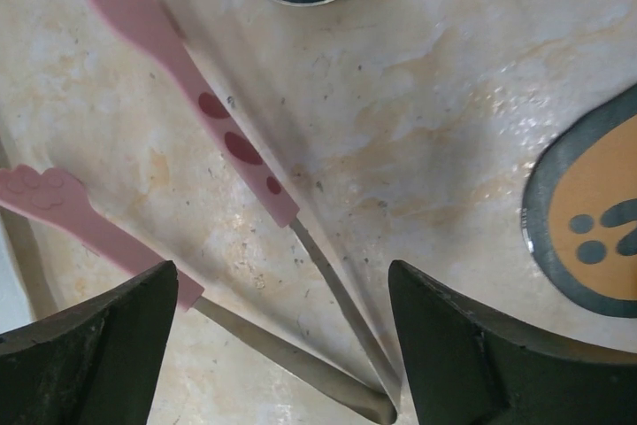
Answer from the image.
(1) Give me the side offset to the black-rimmed orange coaster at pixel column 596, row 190, measured from the fingertips. Use metres.
Solution: right: 0.115
(2) What's the remaining forward stroke to the black-rimmed orange coaster? Use metres.
Solution: 0.015
